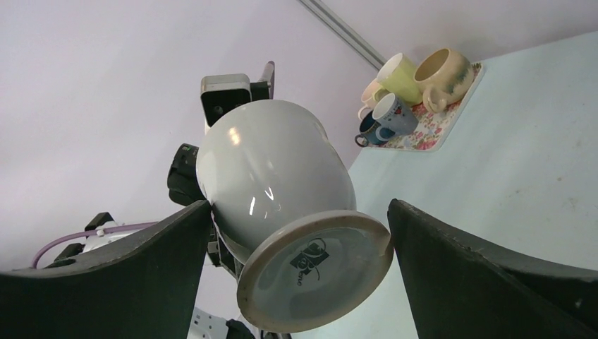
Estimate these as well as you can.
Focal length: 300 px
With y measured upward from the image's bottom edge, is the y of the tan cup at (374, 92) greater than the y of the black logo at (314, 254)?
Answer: Yes.
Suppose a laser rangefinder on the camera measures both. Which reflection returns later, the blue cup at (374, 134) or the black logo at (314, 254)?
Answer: The blue cup.
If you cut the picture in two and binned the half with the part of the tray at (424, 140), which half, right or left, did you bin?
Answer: Right.
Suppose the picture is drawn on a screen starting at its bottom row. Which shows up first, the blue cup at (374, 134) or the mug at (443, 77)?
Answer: The blue cup.
